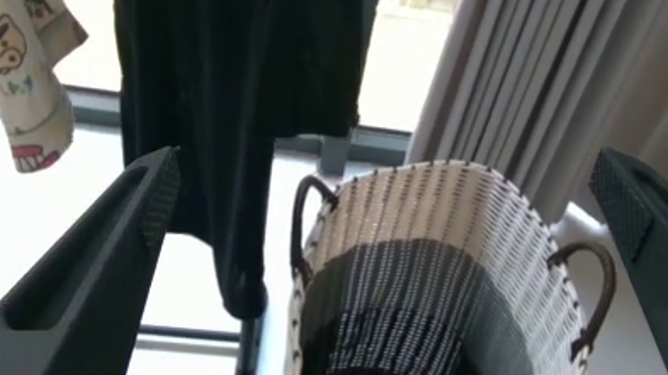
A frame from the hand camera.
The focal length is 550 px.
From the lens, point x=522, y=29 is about 119.7 cm away.
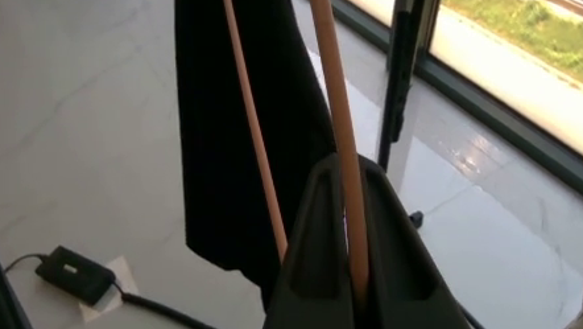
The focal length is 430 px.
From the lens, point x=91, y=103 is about 149.9 cm away.
